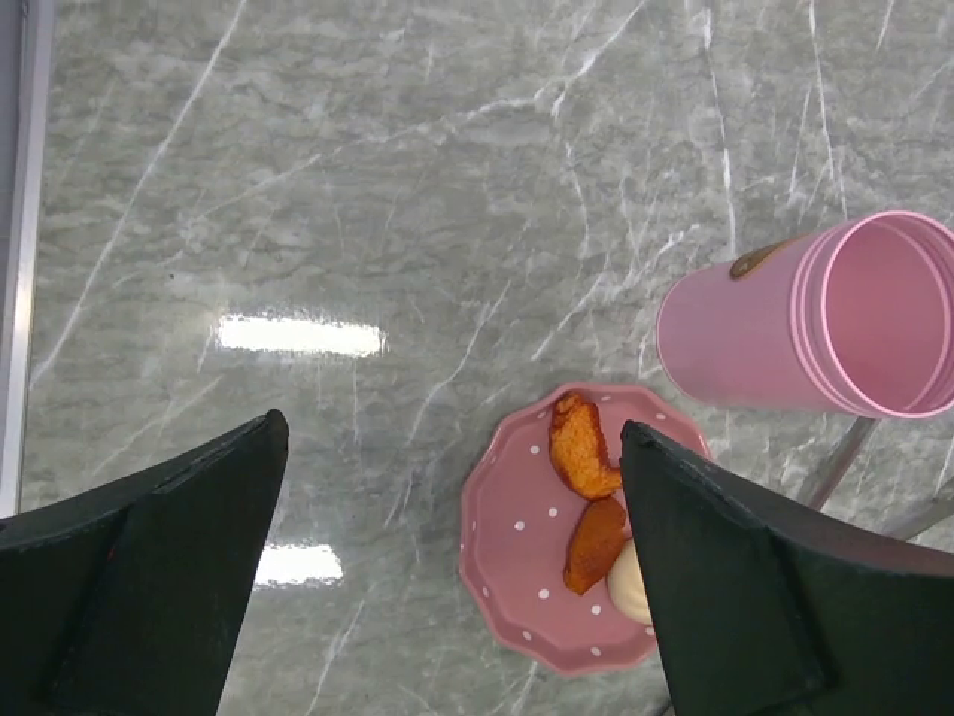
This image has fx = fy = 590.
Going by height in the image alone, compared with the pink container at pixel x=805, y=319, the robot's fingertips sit lower.
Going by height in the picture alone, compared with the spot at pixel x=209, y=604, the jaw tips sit higher.
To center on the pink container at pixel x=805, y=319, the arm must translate right.
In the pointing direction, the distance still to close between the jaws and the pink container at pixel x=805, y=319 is 12.4 centimeters.
